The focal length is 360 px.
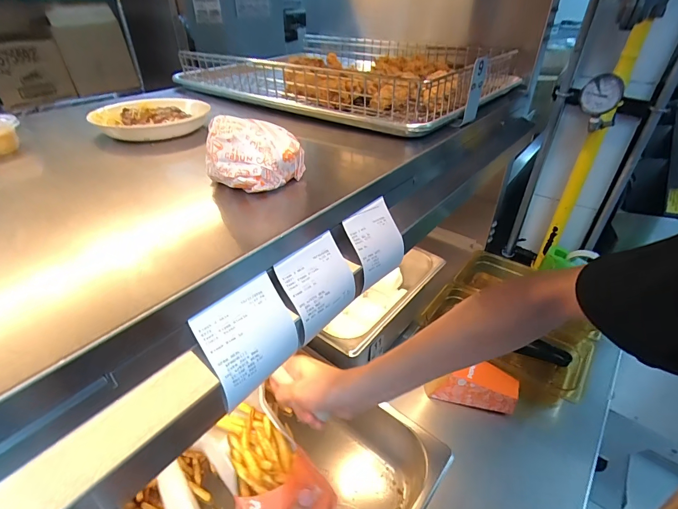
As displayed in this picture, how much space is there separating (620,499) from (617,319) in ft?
4.535

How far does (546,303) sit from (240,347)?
1.027 ft

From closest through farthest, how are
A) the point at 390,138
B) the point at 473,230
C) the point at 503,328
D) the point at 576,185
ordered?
the point at 503,328 → the point at 390,138 → the point at 576,185 → the point at 473,230

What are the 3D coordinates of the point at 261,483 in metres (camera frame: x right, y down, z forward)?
(-0.080, 0.238, 0.375)

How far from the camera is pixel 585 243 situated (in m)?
0.889

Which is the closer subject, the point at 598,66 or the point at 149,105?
the point at 149,105

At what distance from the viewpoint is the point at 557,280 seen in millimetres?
388

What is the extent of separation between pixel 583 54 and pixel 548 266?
1.528 feet

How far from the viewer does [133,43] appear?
1.596m

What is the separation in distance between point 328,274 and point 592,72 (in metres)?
0.838

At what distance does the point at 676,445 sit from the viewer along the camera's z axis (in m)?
1.054

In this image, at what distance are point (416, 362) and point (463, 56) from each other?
2.536 feet

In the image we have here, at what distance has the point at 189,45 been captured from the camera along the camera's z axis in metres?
1.598

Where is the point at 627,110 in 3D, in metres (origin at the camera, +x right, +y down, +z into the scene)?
(0.643, -0.321, 0.807)

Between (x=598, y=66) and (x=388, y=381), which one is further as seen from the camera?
(x=598, y=66)

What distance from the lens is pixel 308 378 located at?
43.0 centimetres

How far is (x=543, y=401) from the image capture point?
678 mm

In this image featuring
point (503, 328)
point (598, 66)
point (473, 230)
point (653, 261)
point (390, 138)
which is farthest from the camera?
point (473, 230)

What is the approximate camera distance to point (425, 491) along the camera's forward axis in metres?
0.457

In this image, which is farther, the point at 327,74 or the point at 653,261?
the point at 327,74

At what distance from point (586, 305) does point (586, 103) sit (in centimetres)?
54.5

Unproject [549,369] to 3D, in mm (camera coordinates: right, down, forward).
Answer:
(425, 231, 728)

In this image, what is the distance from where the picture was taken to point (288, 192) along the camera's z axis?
40.9cm
